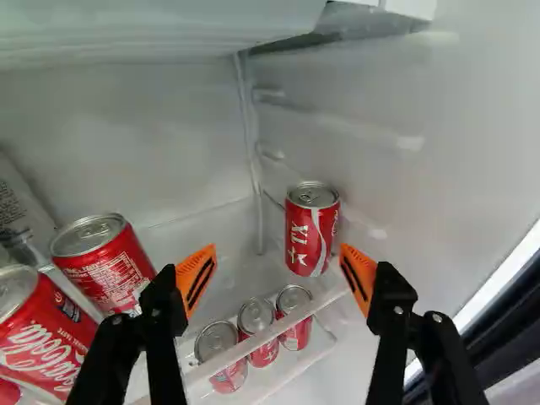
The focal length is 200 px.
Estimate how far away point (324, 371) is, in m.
0.377
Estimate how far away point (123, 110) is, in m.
0.268
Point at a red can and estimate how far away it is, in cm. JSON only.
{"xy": [310, 235], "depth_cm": 20.4}
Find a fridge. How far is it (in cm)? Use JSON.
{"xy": [126, 126], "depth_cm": 27.7}
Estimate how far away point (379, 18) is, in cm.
11.2
